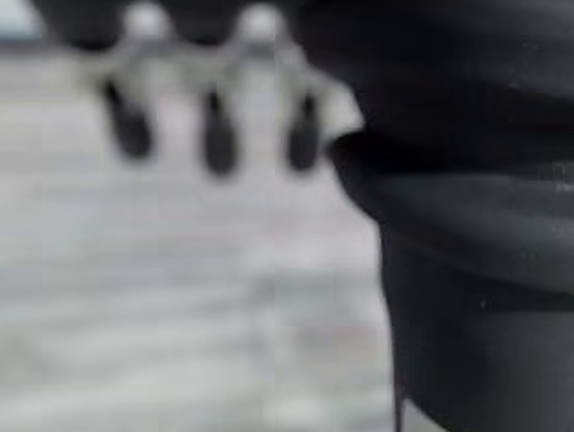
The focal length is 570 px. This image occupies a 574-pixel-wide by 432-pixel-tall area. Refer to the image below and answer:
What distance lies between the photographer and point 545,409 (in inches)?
3.31

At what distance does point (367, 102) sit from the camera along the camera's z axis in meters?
0.08

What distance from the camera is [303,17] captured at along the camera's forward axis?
0.09 metres

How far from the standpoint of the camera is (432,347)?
92mm

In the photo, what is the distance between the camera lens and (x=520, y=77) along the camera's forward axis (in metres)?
0.07

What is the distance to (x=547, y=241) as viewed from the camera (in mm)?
70

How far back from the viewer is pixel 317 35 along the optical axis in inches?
3.28

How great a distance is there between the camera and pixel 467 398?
9.0cm

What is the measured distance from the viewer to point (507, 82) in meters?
0.07
